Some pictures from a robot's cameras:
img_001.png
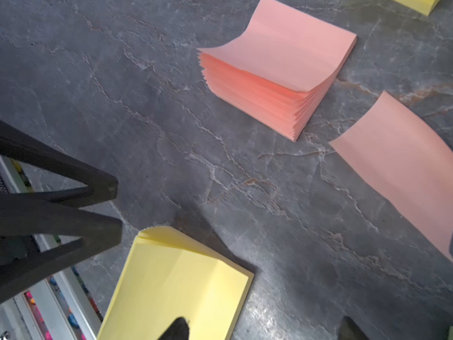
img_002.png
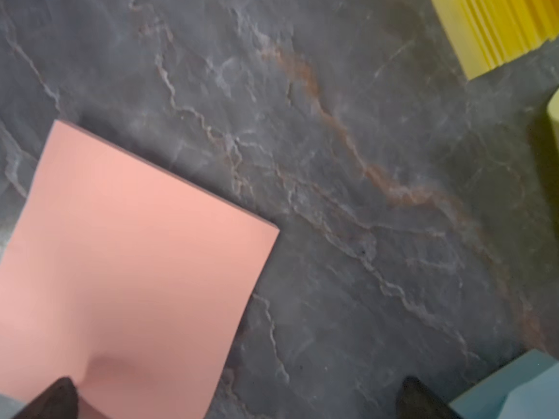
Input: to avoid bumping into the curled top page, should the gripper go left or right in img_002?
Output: Right.
